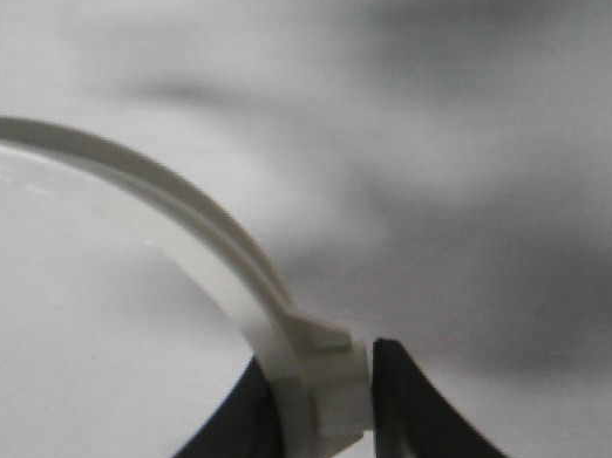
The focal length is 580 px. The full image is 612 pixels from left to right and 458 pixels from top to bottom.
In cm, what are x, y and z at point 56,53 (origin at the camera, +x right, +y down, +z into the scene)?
(-6.6, -4.7, 15.8)

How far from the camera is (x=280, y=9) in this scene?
15.2 cm

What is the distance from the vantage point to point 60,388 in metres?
0.191

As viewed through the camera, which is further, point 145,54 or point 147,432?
point 147,432

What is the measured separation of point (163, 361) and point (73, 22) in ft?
0.338

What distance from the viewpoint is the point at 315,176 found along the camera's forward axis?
0.540ft

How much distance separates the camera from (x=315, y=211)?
6.60 inches

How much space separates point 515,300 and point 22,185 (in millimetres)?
139

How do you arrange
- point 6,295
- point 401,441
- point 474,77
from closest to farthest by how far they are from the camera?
point 401,441 → point 474,77 → point 6,295

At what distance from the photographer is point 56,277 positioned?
17.9 centimetres

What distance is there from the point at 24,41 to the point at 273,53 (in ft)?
0.217

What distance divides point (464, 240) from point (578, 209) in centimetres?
3.3

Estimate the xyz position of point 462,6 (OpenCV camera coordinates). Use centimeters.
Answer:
(4.0, -5.7, 14.9)

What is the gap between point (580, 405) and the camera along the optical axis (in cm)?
18.4

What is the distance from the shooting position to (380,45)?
0.502ft

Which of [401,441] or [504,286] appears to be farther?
[504,286]

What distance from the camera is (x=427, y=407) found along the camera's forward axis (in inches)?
3.42

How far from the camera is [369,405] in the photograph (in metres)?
0.088

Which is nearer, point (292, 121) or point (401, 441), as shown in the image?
point (401, 441)

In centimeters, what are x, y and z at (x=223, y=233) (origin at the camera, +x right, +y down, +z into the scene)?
(-1.4, 0.1, 9.5)

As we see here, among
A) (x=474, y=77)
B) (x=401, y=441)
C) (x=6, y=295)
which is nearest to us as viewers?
(x=401, y=441)

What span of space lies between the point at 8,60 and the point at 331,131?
0.290 ft

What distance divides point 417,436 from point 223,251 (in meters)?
0.039
